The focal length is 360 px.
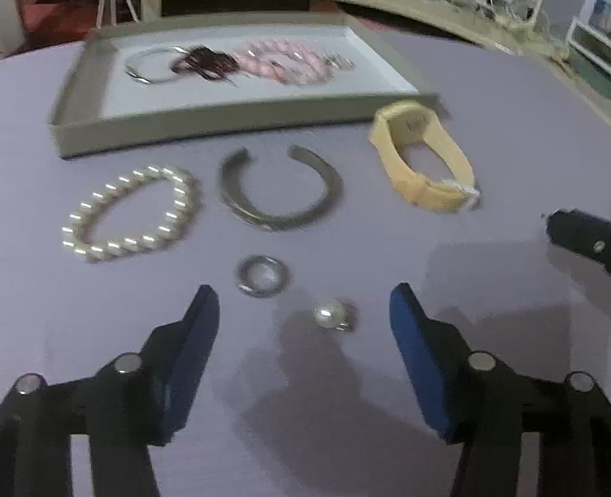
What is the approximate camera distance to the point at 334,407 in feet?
0.46

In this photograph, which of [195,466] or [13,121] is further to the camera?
[13,121]

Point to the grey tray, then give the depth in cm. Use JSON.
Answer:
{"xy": [190, 132], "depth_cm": 21.7}

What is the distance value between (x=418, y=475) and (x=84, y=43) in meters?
0.40

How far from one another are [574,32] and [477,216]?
2.735 feet

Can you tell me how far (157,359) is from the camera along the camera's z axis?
0.08 m

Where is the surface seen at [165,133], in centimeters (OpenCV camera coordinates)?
(-9.0, -7.2, 21.1)

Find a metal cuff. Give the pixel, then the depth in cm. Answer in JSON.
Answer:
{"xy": [281, 188], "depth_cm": 21.0}

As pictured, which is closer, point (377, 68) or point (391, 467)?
point (391, 467)

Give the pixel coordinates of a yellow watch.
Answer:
(422,164)

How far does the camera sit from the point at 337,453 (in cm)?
12.8

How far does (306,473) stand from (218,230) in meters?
0.12

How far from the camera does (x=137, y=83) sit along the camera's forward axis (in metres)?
0.26

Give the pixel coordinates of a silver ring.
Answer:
(264, 276)

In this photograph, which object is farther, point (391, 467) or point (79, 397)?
point (391, 467)

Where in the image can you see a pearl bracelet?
(131, 211)

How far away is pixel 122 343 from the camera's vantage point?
140mm

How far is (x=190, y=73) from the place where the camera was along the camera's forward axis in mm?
276

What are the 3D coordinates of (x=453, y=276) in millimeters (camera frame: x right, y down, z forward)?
(82, 17, 188)

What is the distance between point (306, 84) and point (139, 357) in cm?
27.0

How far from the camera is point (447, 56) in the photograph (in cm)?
40.3

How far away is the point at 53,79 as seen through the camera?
0.835ft
